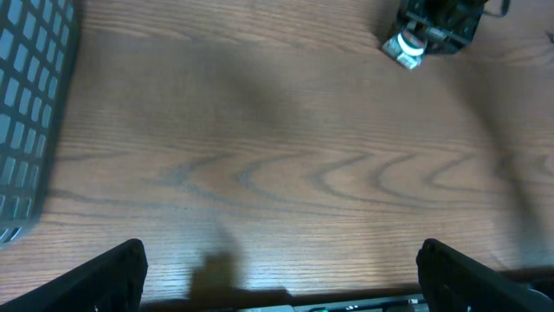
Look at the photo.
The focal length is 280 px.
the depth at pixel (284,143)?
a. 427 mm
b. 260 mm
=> a
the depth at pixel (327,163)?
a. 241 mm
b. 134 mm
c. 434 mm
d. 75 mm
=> c
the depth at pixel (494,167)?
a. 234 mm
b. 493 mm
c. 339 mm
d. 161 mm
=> b
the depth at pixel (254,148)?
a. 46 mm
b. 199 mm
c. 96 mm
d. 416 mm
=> d
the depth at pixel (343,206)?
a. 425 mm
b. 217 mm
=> a
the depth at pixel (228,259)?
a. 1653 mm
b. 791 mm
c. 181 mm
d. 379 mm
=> d
